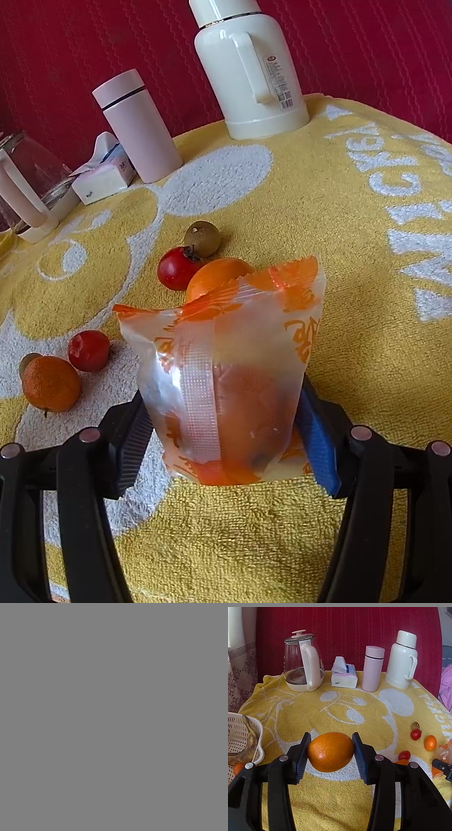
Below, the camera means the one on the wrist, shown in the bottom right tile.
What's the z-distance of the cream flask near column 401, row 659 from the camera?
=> Looks like 385 mm.
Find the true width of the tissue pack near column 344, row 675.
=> Approximately 90 mm.
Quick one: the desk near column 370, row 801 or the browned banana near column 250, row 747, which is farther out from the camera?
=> The browned banana is deeper.
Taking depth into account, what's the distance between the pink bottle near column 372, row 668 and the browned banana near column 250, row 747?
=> approx 403 mm
